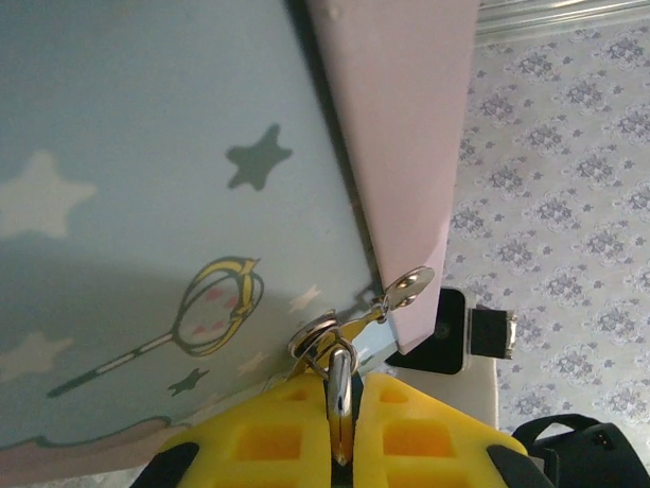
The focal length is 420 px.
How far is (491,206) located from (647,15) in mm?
372

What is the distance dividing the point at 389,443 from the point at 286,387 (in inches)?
0.95

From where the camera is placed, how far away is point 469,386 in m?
0.197

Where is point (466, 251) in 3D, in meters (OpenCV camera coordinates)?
(0.222, 0.012, 0.647)

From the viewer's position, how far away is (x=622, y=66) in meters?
0.622

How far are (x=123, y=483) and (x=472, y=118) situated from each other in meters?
0.656

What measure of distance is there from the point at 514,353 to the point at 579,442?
440mm

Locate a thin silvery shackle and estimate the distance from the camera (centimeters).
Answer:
(340, 367), 7.8 centimeters

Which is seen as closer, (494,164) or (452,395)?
(452,395)

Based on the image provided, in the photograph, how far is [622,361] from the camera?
1.946 feet

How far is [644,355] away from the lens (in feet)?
1.930

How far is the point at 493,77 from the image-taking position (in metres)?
0.658

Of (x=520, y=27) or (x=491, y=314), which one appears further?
(x=520, y=27)

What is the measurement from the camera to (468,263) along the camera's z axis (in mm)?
645

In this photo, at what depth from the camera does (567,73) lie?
637mm

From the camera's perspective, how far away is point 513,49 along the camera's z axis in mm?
655

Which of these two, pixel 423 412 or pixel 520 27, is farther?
pixel 520 27

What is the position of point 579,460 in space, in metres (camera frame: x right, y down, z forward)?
(0.133, 0.113, 0.211)
